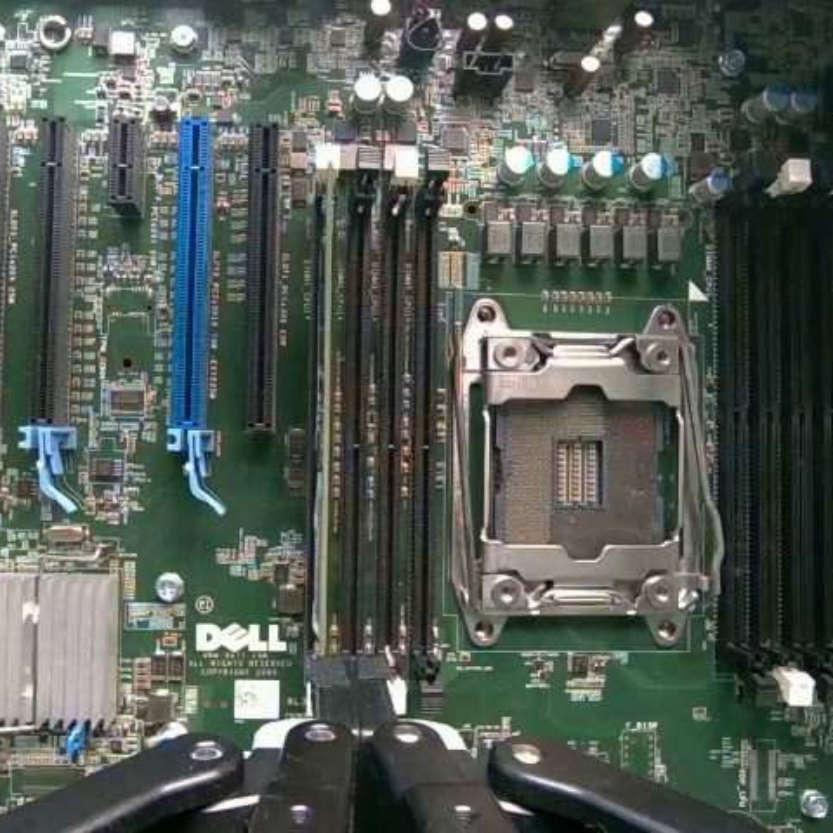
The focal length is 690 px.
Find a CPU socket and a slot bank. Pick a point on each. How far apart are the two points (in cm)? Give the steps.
CPU socket: at (578, 460), depth: about 20.8 cm
Slot bank: at (396, 417), depth: about 20.6 cm
Offset in the image plane: about 5.7 cm
Depth offset = 20.8 - 20.6 = 0.2 cm
Distance = sqrt(offset in the image plane^2 + depth offset^2) = sqrt(5.7^2 + 0.2^2) = 5.7 cm
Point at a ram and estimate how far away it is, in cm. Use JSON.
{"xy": [325, 417], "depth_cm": 20.0}
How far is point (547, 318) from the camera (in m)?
0.212
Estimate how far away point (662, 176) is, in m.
0.208
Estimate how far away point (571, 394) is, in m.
0.207
